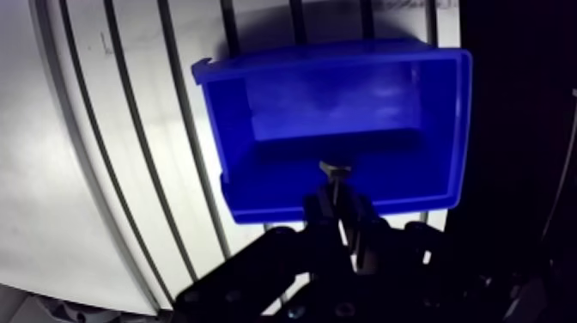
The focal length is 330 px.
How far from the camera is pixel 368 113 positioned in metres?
0.25

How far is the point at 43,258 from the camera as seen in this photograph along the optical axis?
0.37 m

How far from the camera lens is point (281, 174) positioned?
0.24 m

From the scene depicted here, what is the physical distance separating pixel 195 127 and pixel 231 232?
112mm

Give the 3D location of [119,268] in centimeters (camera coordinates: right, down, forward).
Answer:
(-19.0, 12.6, 35.5)

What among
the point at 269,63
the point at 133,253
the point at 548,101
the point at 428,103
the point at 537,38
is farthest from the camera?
the point at 548,101

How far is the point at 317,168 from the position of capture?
0.24 meters

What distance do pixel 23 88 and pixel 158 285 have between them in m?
0.28

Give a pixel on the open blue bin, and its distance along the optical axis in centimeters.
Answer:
[441,129], 19.9 centimeters

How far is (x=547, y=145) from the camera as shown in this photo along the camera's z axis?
1.11m

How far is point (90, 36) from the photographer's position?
23.7 cm

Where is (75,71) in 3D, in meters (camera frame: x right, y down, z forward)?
(-0.186, -0.086, 0.255)

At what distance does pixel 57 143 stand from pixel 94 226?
0.340ft

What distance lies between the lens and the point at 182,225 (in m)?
0.32

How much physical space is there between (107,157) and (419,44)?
0.29 m

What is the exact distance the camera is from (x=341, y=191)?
16.8 cm

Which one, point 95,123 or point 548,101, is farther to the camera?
point 548,101
